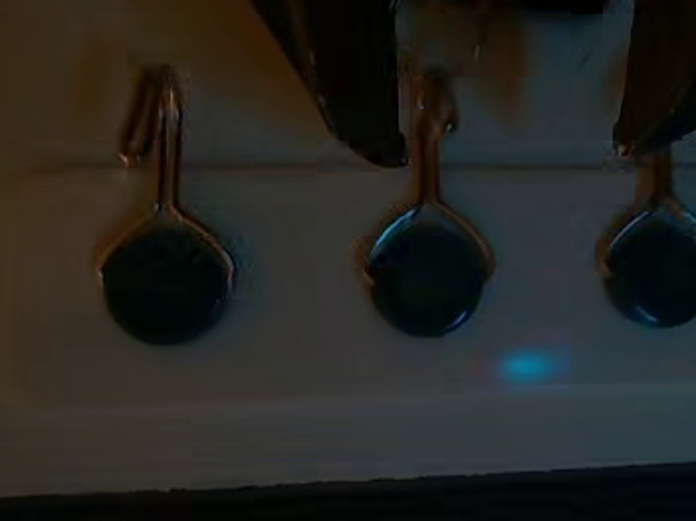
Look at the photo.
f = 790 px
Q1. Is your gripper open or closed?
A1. Your gripper is open.

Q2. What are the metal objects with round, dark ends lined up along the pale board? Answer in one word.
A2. Hooks

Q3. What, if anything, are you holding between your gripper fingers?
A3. Nothing

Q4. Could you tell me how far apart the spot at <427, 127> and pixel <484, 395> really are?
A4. 0.046 meters

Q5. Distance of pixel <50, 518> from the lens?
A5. 0.133 meters

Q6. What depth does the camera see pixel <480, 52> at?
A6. 0.131 meters

